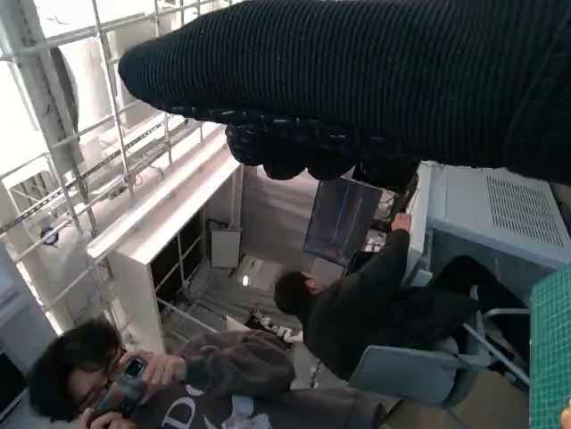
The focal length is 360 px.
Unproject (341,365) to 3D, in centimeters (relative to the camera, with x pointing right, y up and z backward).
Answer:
(17.3, -46.2, -109.1)

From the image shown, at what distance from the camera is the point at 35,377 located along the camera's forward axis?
2.267 ft

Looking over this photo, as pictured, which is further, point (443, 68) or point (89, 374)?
point (89, 374)

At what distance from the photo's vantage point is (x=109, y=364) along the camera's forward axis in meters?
0.728

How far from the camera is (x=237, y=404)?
726mm

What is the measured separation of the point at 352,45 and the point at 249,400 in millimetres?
806

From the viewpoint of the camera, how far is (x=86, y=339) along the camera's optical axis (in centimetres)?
72.6

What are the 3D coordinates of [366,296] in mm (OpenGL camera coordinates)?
(240, -243, -1054)

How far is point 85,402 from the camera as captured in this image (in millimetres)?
701

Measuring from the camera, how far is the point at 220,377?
2.354 feet

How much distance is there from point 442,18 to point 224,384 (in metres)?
0.769

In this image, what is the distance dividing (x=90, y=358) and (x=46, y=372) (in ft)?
0.257

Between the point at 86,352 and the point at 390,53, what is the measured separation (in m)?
0.830

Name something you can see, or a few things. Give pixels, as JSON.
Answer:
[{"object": "monitor", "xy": [342, 219]}]

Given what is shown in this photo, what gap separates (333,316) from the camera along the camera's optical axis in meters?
1.094

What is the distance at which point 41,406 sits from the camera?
0.690m

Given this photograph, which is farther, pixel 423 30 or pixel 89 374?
pixel 89 374
